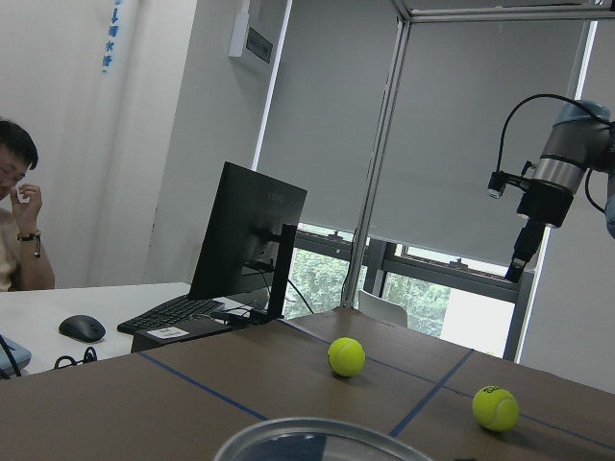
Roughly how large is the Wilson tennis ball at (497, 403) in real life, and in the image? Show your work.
Physical span: about 6.4 cm
Edges: (489, 429), (502, 389)
Apparent span = sqrt((502 - 489)^2 + (429 - 389)^2) = 42 px
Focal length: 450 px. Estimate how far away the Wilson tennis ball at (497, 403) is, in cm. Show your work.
Distance from the camera = focal length * physical span / apparent span = 450 * 6.4 / 42 = 68.6 cm
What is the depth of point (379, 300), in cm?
212.0
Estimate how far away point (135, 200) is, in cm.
218.7
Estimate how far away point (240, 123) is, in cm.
253.7
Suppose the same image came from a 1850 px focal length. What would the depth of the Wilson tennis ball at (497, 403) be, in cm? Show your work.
Distance from the camera = focal length * physical span / apparent span = 1850 * 6.4 / 42 = 281.9 cm
